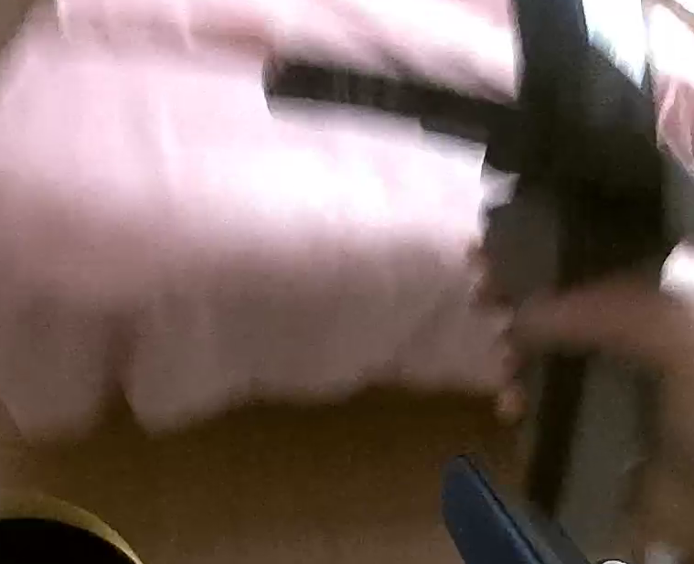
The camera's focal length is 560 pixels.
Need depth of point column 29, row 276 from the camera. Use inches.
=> About 14.4 in
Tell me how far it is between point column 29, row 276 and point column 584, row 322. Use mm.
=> About 367 mm
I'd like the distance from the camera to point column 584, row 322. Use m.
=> About 0.156 m
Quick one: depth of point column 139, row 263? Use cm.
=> About 38.3 cm
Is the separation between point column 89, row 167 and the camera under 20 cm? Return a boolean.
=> False
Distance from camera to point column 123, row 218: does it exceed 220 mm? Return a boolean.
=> True
